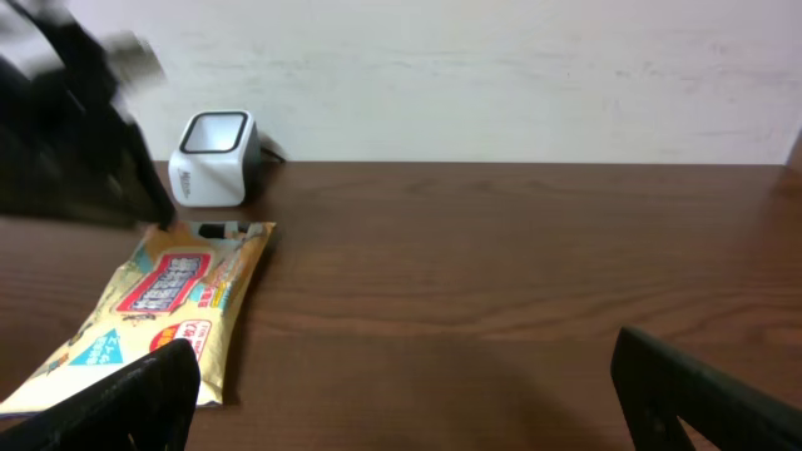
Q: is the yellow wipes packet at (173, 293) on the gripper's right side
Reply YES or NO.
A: NO.
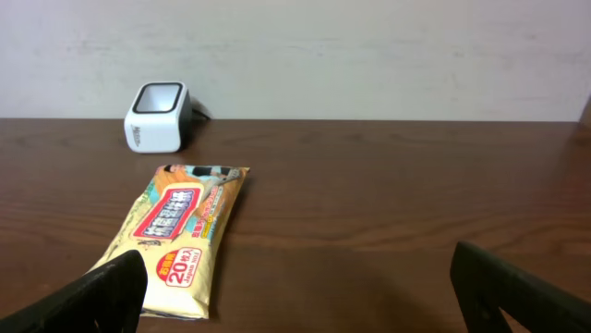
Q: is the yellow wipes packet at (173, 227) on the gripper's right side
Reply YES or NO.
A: NO.
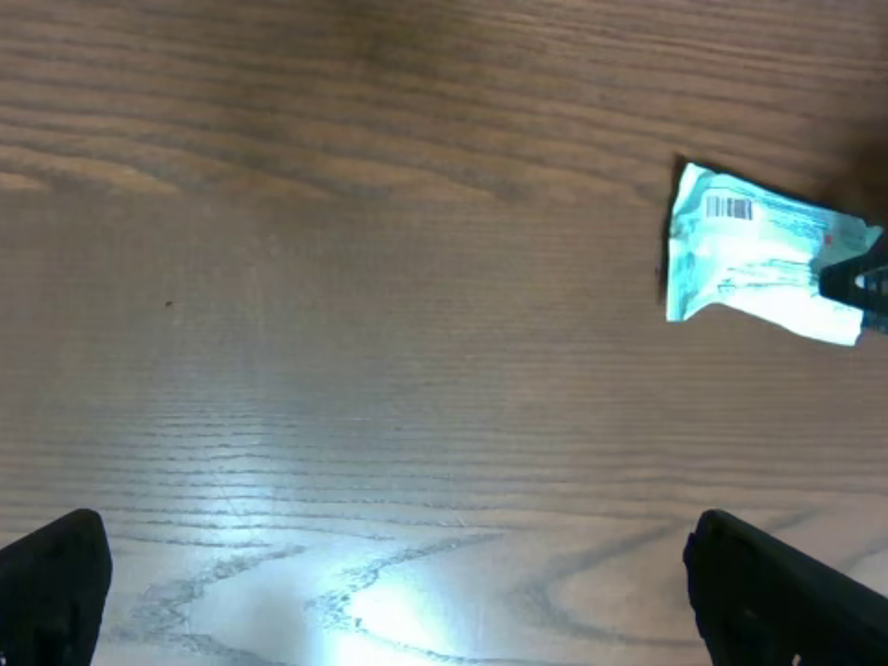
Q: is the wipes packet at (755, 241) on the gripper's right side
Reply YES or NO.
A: YES.
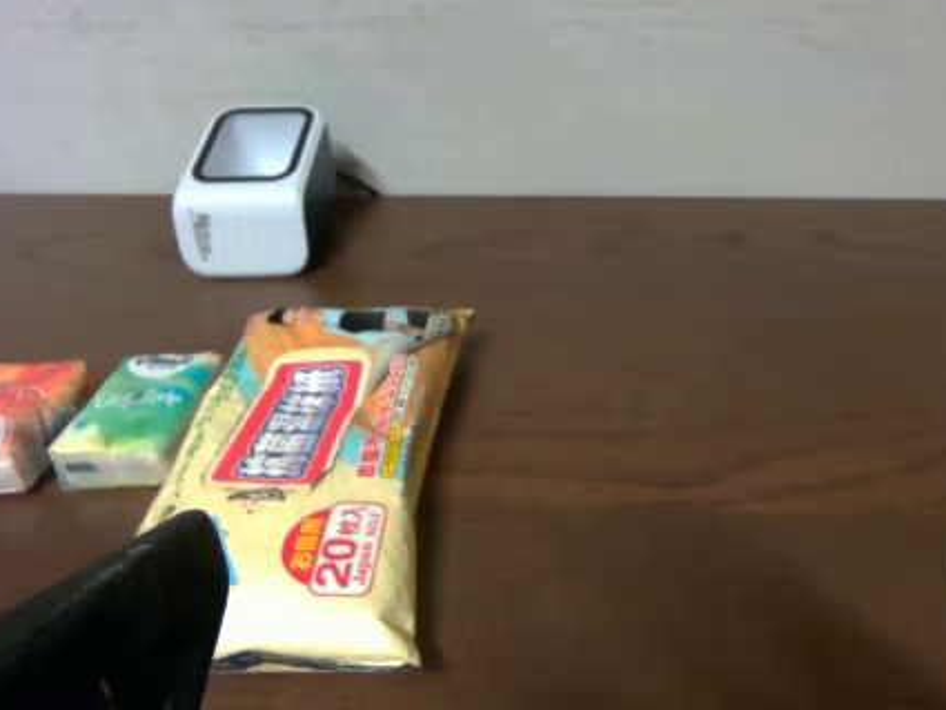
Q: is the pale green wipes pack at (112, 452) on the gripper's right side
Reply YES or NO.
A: NO.
